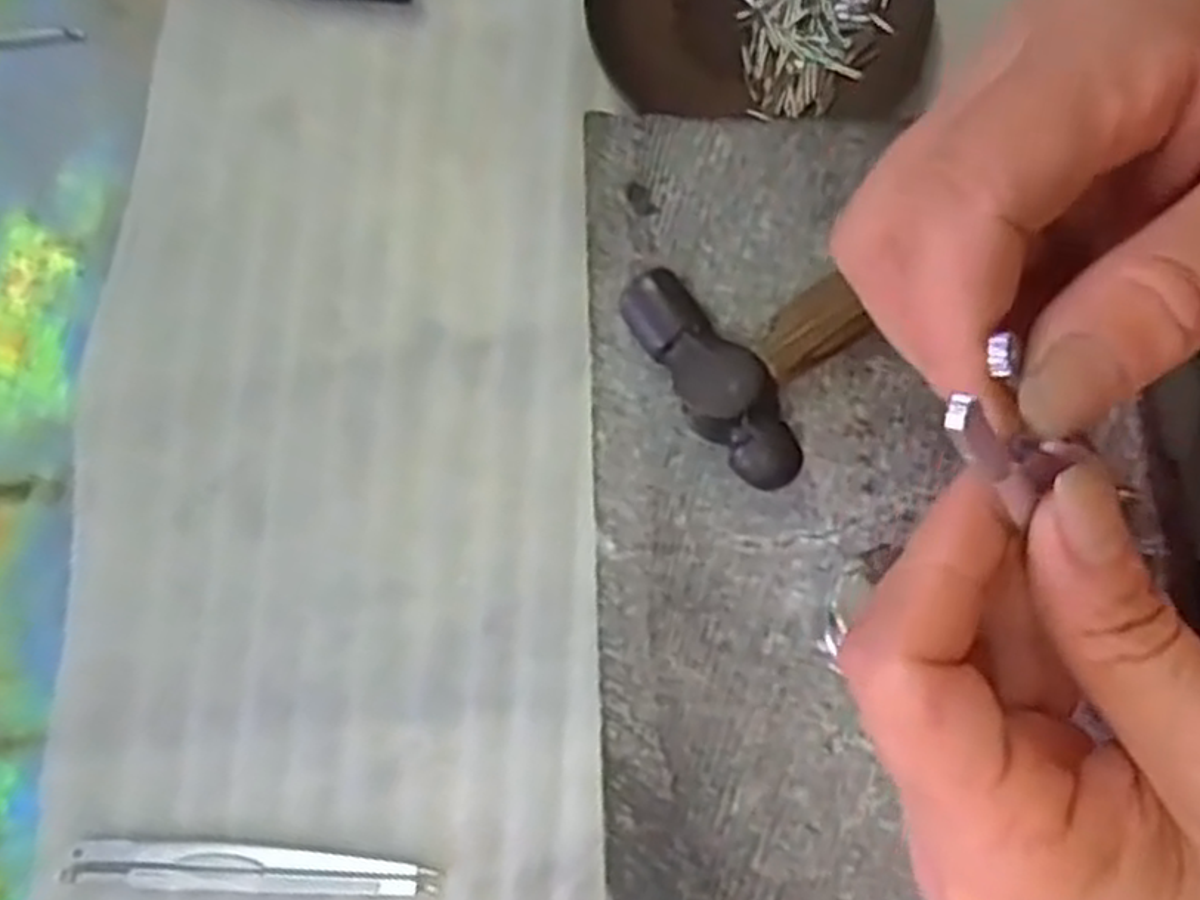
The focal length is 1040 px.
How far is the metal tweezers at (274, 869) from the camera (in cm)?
30.9
